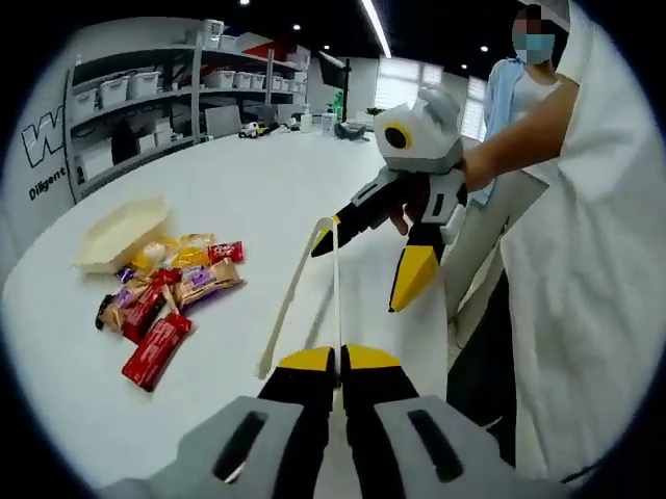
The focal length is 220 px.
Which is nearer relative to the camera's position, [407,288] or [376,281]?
[407,288]

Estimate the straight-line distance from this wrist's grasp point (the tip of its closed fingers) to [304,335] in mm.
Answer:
63

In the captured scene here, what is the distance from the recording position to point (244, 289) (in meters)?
0.210

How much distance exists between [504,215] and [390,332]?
73.8cm

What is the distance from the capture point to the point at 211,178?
48.2 cm

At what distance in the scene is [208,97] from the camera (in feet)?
7.056

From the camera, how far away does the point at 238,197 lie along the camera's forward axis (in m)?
0.388

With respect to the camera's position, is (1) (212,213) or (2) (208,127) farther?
(2) (208,127)

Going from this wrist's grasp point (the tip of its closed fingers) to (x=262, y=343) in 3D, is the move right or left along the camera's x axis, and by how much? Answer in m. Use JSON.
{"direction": "left", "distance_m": 0.060}

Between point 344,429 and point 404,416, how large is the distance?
99 mm

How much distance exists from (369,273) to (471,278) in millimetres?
869

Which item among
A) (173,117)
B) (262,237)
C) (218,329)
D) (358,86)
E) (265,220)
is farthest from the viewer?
(358,86)

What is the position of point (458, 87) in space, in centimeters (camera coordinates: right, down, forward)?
(300.8, -402.1, 372.2)

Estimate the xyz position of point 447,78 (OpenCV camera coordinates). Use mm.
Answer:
(2732, -4227, 3666)

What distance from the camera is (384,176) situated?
0.229 meters

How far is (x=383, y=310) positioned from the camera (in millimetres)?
207

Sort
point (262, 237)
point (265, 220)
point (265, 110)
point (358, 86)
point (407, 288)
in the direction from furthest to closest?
1. point (358, 86)
2. point (265, 110)
3. point (265, 220)
4. point (262, 237)
5. point (407, 288)

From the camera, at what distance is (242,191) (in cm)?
41.0

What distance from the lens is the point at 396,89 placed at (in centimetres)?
417.6

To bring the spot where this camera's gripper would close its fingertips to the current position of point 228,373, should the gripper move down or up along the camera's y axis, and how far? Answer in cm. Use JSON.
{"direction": "down", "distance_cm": 4.6}

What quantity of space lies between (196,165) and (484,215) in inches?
41.00

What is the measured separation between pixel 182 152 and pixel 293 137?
0.607 meters

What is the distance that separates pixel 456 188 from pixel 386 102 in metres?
5.624

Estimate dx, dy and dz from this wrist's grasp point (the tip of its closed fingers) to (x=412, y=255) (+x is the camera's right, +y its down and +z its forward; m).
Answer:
(0.057, -0.046, 0.028)

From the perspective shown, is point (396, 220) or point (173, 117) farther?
point (173, 117)

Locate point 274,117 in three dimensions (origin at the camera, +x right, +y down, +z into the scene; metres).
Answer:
(-1.037, -2.166, 3.048)

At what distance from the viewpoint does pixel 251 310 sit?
19.0cm
